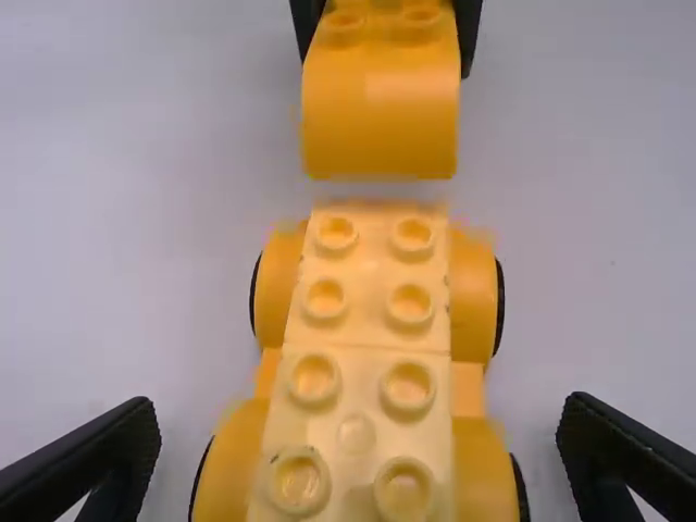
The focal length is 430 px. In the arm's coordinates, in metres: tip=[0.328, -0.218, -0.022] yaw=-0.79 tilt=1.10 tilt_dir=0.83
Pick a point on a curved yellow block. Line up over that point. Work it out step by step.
Curved yellow block: pixel (472, 260)
Spot straight below the gripper: (359, 419)
Gap right in the image ≈ 0.028 m
Gap up in the image ≈ 0.030 m
Image right, in the arm's axes = (cos(yaw), sin(yaw)) = (cos(-0.79), sin(-0.79)) = (0.704, -0.710)
Image up, in the arm's axes = (-sin(yaw), cos(yaw)) = (0.710, 0.704)
Move = gap right · image right + gap up · image up = 0.028 · (0.704, -0.710) + 0.030 · (0.710, 0.704) = (0.041, 0.001) m
Goal = tip + move = (0.328, -0.218) + (0.041, 0.001) = (0.369, -0.217) m
Distance to move = √(0.041² + 0.001²) = 0.041 m
Lined up before moving (within 0.02 m)? 0.041 ≥ 0.02, so no
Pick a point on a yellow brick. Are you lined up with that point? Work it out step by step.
Yellow brick: pixel (356, 413)
Spot straight below the gripper: (359, 419)
Gap right in the image ≈ 0.001 m
Gap up in the image ≈ -0.006 m
Image right, in the arm's axes = (cos(yaw), sin(yaw)) = (cos(-0.79), sin(-0.79)) = (0.704, -0.710)
Image up, in the arm's axes = (-sin(yaw), cos(yaw)) = (0.710, 0.704)
Move = gap right · image right + gap up · image up = 0.001 · (0.704, -0.710) + (-0.006) · (0.710, 0.704) = (-0.004, -0.005) m
Goal = tip + move = (0.328, -0.218) + (-0.004, -0.005) = (0.324, -0.223) m
Distance to move = √((-0.004)² + (-0.005)²) = 0.006 m
Lined up (within 0.02 m)? 0.006 < 0.02, so yes
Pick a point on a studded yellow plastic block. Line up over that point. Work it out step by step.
Studded yellow plastic block: pixel (373, 287)
Spot straight below the gripper: (359, 419)
Gap right in the image ≈ 0.005 m
Gap up in the image ≈ 0.019 m
Image right, in the arm's axes = (cos(yaw), sin(yaw)) = (cos(-0.79), sin(-0.79)) = (0.704, -0.710)
Image up, in the arm's axes = (-sin(yaw), cos(yaw)) = (0.710, 0.704)
Move = gap right · image right + gap up · image up = 0.005 · (0.704, -0.710) + 0.019 · (0.710, 0.704) = (0.017, 0.010) m
Goal = tip + move = (0.328, -0.218) + (0.017, 0.010) = (0.345, -0.208) m
Distance to move = √(0.017² + 0.010²) = 0.01972 m
Lined up before moving (within 0.02 m)? 0.01972 < 0.02, so yes
